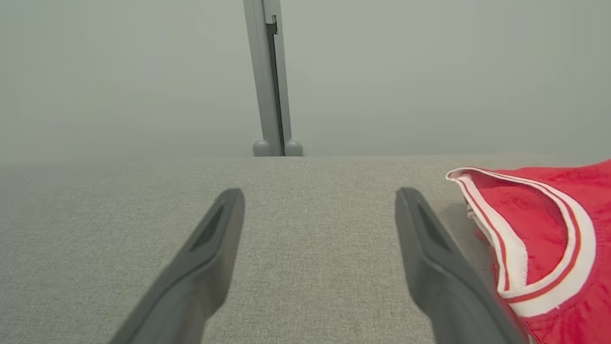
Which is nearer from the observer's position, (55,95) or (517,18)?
(517,18)

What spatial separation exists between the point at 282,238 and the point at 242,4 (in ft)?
1.778

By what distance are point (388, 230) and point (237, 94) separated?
22.03 inches

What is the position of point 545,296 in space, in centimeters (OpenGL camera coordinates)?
(14.6, -7.6, -22.7)

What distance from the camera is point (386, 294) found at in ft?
0.956

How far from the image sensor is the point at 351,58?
747mm

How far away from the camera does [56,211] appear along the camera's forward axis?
0.416 meters

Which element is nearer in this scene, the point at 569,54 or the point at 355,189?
the point at 355,189

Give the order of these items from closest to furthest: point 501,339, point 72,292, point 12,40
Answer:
point 501,339
point 72,292
point 12,40

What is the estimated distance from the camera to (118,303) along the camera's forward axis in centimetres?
29.8

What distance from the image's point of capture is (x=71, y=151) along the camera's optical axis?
92.4 cm

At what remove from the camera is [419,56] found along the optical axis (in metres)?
0.732

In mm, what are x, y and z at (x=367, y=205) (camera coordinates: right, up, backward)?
(63, -35, -394)

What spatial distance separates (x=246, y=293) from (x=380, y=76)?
580 mm

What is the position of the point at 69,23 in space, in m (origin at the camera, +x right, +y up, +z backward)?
(-0.489, 0.307, -0.767)

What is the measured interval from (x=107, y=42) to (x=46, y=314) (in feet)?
2.151

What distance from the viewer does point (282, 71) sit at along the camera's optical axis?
779 mm

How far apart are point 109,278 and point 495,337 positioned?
0.331 metres

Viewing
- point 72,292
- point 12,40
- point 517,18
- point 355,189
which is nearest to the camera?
point 72,292

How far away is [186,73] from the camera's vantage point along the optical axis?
80.1cm

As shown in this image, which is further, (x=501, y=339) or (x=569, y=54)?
(x=569, y=54)

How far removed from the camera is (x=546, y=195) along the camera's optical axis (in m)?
0.295

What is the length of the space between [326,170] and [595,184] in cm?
27.7
